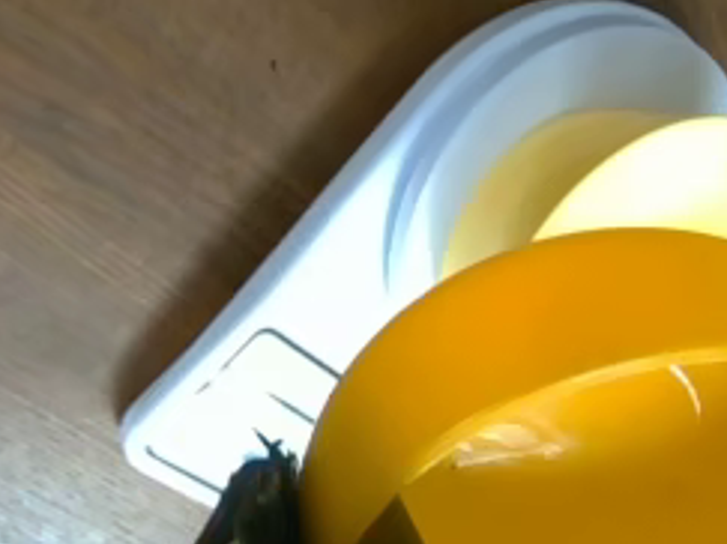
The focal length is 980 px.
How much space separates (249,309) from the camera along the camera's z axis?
294mm

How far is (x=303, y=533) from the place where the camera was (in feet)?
0.267

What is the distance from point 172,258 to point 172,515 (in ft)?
0.322

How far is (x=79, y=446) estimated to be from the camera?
0.311m

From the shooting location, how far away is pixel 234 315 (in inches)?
11.64

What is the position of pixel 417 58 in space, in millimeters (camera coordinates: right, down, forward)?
(17, -69, 309)

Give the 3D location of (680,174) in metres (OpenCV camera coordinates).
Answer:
(0.086, -0.027, 0.265)

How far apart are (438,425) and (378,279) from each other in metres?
0.223

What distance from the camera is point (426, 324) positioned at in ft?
0.312

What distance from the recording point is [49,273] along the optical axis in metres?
0.281

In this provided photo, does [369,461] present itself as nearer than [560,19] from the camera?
Yes

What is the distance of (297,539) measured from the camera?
7.9 cm

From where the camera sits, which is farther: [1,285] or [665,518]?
[1,285]

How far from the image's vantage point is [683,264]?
0.094 meters

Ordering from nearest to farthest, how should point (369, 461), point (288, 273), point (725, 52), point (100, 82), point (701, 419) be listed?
point (369, 461), point (701, 419), point (100, 82), point (288, 273), point (725, 52)

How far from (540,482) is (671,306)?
0.116ft

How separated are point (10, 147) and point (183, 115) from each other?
0.162 ft

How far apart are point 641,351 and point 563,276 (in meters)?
0.013

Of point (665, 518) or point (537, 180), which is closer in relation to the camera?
point (665, 518)

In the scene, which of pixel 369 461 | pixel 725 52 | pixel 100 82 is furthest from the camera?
pixel 725 52

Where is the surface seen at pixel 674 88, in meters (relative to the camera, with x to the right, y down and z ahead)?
(0.099, -0.059, 0.309)

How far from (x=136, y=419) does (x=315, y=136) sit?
0.339 feet

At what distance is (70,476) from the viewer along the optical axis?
12.38 inches
